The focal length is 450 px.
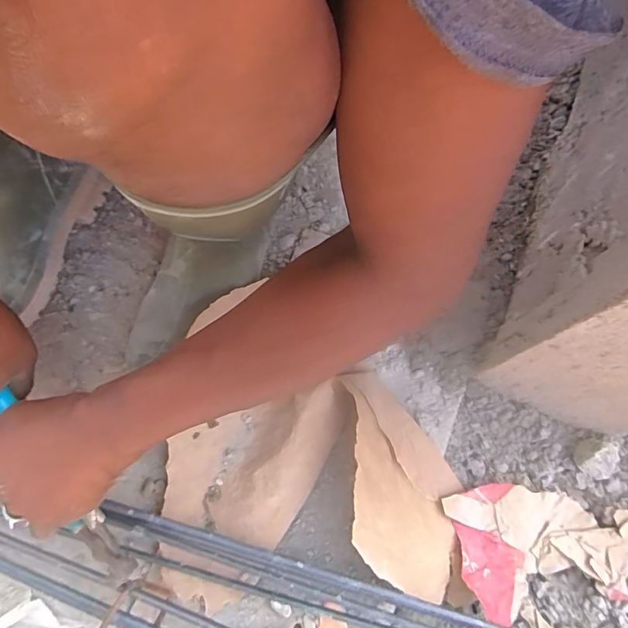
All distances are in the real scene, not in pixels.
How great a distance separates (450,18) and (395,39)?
38 millimetres

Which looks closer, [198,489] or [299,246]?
[198,489]

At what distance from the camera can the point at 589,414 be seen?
416mm

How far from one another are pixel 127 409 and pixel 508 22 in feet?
0.96

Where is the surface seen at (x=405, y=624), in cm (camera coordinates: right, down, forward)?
(7.0, 24.0, 37.3)

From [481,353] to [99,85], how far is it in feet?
1.43

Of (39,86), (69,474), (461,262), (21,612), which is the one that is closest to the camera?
(39,86)

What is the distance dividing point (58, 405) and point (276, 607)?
253mm

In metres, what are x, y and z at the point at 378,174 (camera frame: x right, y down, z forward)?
(0.028, -0.061, 0.194)

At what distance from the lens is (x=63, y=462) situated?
0.993ft

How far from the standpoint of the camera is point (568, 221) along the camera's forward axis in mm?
378

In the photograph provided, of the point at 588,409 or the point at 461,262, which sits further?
the point at 588,409

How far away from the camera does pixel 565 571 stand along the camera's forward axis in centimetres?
44.2

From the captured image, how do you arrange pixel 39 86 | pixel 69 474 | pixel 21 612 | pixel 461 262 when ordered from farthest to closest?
pixel 21 612
pixel 69 474
pixel 461 262
pixel 39 86

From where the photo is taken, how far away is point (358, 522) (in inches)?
14.67

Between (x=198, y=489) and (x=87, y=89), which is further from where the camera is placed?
(x=198, y=489)

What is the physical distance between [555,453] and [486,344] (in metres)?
0.12

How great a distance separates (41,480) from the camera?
0.30 metres

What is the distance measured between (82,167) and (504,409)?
50.0 centimetres

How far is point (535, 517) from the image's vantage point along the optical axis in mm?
432

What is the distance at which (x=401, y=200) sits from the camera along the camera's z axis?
0.20m

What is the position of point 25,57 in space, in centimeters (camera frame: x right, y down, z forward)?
(-5.1, -4.5, 7.5)

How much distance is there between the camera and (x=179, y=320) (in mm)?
427
